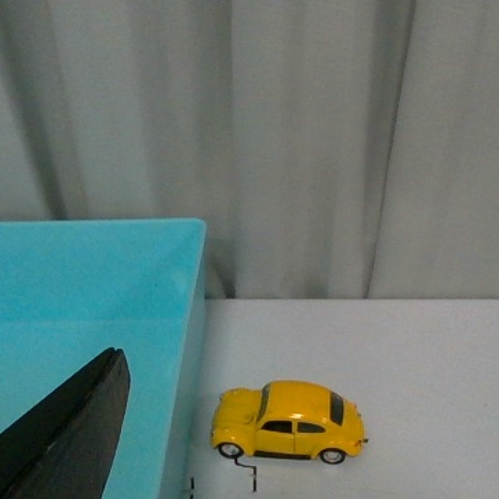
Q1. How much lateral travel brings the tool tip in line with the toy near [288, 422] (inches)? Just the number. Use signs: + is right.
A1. -0.4

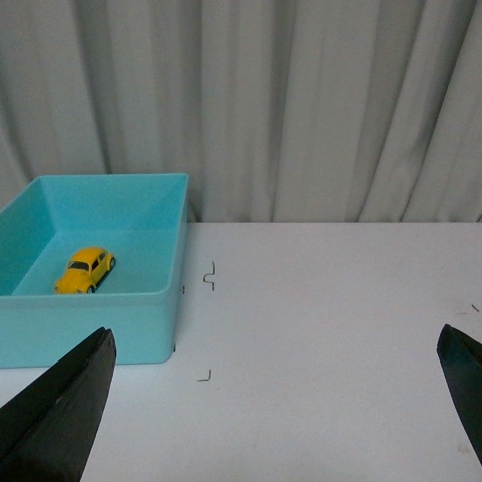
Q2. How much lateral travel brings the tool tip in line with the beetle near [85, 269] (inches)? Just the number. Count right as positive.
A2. -7.5

